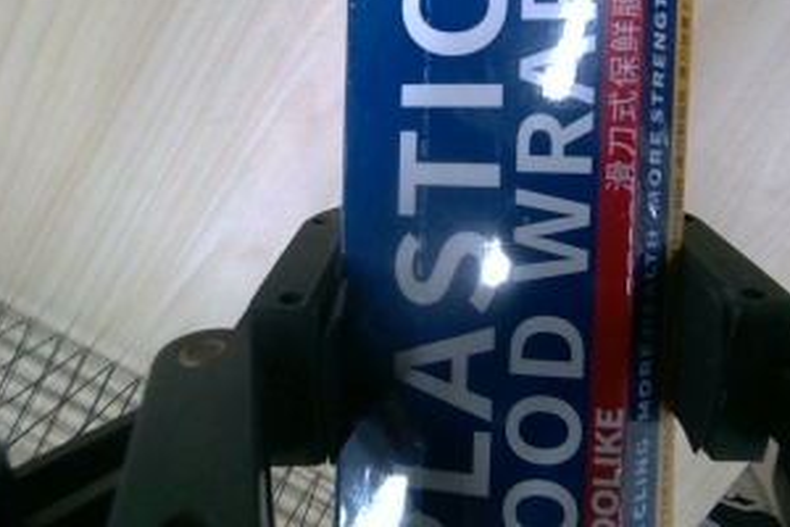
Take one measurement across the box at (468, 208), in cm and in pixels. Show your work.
Actual size ≈ 4.8 cm
Edge pixels: (346, 206), (681, 213)
Size in pixels = √((681 − 346)² + (213 − 206)²) = 335 px
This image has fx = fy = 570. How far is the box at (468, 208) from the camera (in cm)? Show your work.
Depth = focal length × actual size / size in pixels = 570 × 4.8 / 335 = 8.2 cm
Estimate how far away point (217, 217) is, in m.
0.24
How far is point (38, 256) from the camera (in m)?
0.24
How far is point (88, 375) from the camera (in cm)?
25.3
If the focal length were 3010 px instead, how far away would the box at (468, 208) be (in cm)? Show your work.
Depth = focal length × actual size / size in pixels = 3010 × 4.8 / 335 = 43.1 cm
